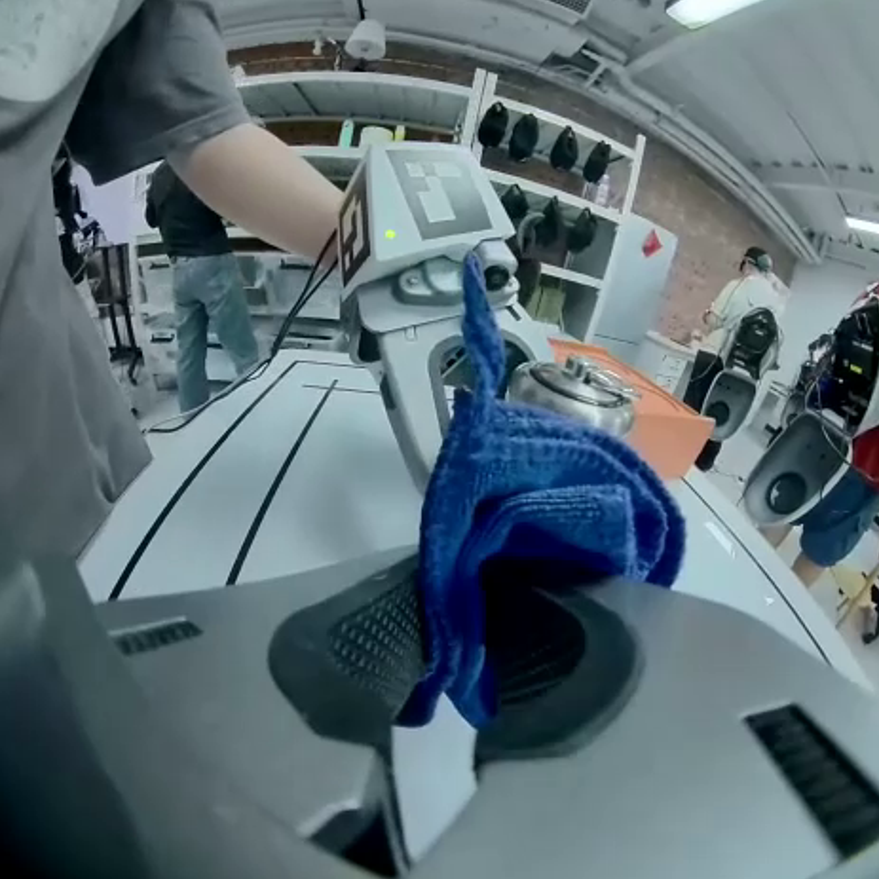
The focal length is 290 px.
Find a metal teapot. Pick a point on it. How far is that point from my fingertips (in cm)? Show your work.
Where the fingertips would meet: pixel (452, 542), depth: about 10.7 cm
Metal teapot: pixel (574, 393), depth: about 10.8 cm
Ahead = object depth - fingertip depth = 10.8 - 10.7 = 0.1 cm
Right of the fingertips: about 4.7 cm
Down from the fingertips: about -5.8 cm
Distance = sqrt(ahead^2 + right^2 + down^2) = sqrt(0.1^2 + 4.7^2 + (-5.8)^2) = 7.5 cm
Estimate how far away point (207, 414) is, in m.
0.241
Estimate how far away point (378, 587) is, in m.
0.072
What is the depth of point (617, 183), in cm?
149.1
